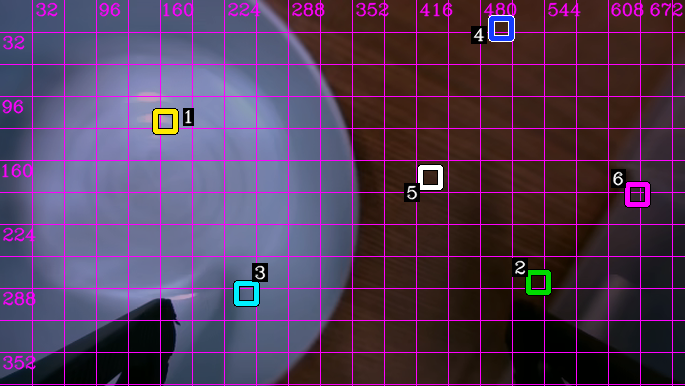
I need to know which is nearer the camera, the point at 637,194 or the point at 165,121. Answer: the point at 165,121
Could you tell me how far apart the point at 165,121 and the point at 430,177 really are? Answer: around 9.8 cm
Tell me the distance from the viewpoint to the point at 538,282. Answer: around 15.7 cm
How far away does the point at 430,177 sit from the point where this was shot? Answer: around 13.8 cm
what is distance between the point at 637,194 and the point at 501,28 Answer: around 8.8 cm
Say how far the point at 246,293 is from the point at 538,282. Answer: around 12.8 cm
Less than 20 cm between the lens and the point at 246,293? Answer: yes
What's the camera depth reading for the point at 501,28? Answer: around 13.0 cm
